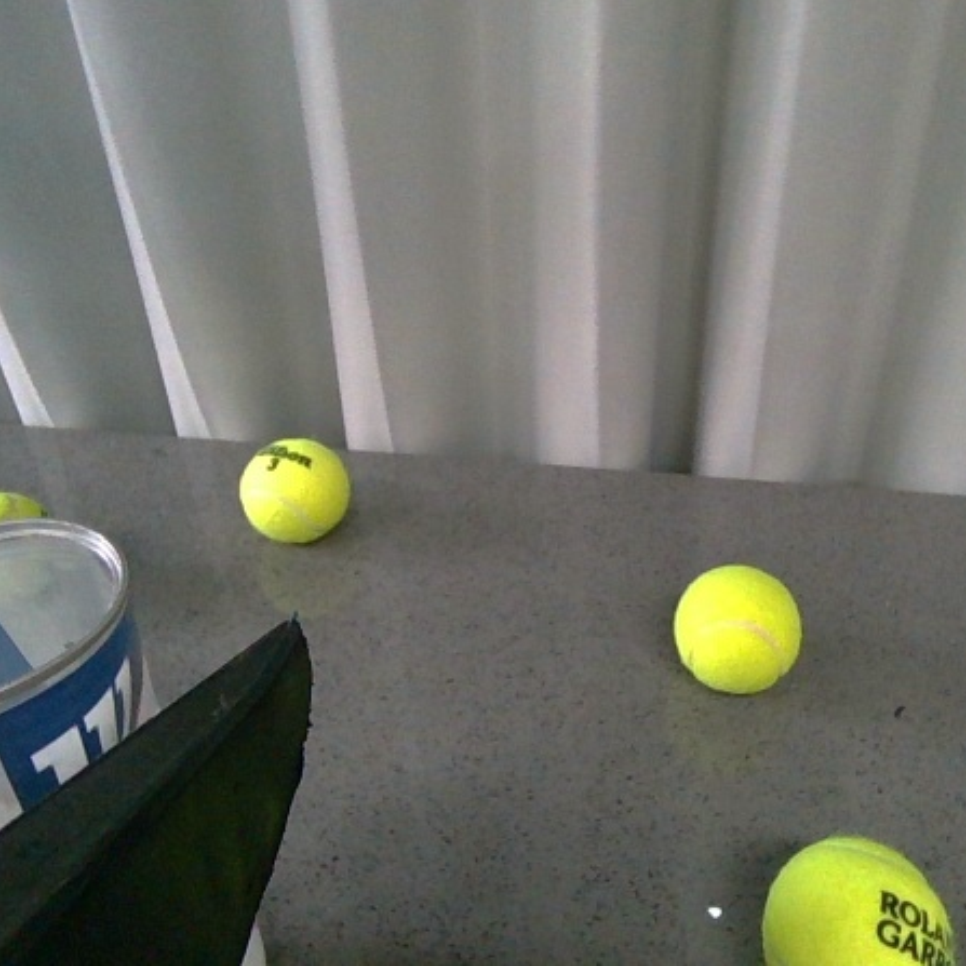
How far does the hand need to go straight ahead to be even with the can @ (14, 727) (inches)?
The can @ (14, 727) is 2.0 inches ahead.
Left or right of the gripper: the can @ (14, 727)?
Easy: left.
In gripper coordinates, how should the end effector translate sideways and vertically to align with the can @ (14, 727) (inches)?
Go 5.1 inches to the left and 2.7 inches down.
